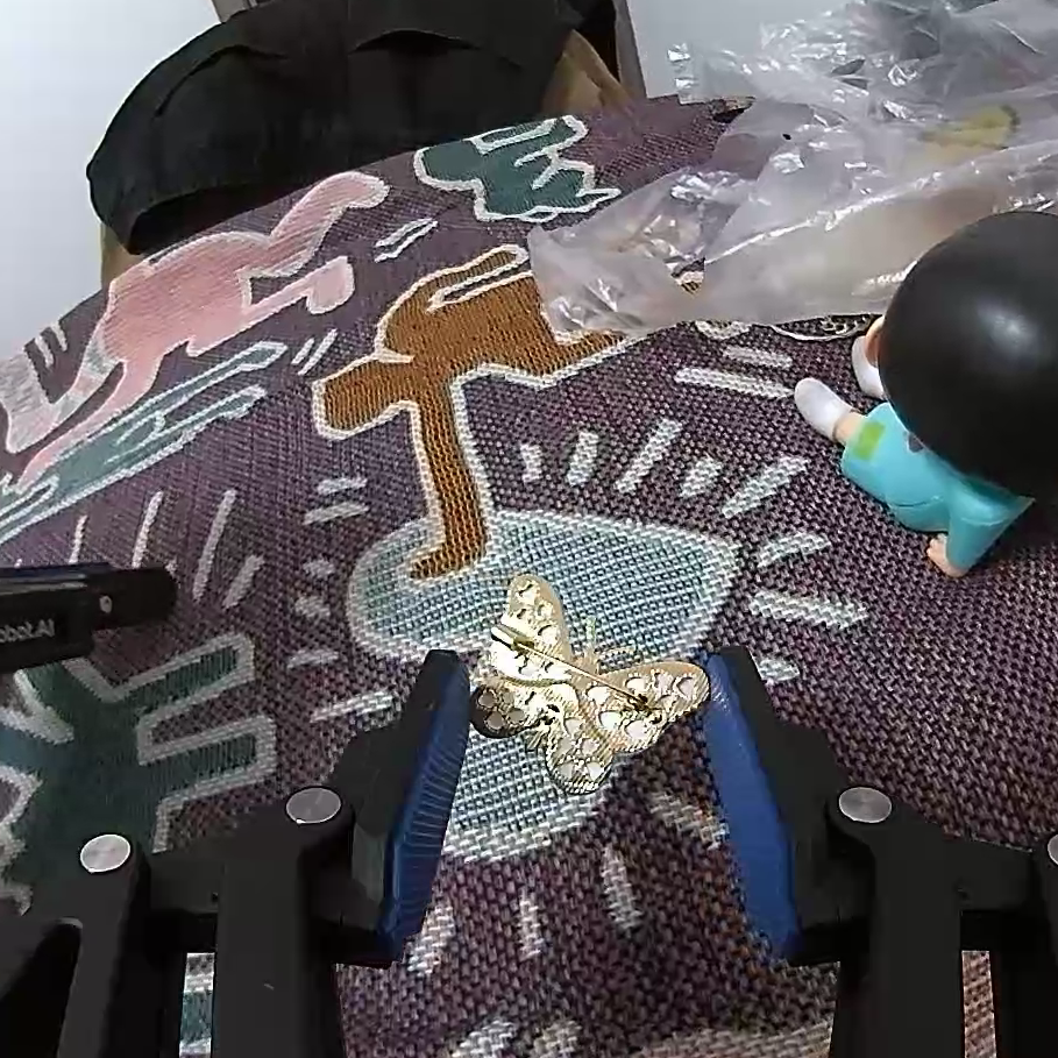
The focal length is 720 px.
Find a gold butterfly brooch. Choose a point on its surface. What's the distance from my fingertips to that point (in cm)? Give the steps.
Where the fingertips would meet: pixel (588, 685), depth ≈ 12.9 cm
Gold butterfly brooch: pixel (581, 703), depth ≈ 12.0 cm
Forward = object depth - fingertip depth = 12.0 - 12.9 = -0.9 cm
Right of the fingertips ≈ -0.1 cm
Down from the fingertips ≈ 0.1 cm
Straight-line distance = sqrt(forward^2 + right^2 + down^2) = sqrt((-0.9)^2 + (-0.1)^2 + 0.1^2) = 0.9 cm
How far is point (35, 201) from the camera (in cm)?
123.5
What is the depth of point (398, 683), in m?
0.187
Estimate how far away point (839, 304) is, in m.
0.189
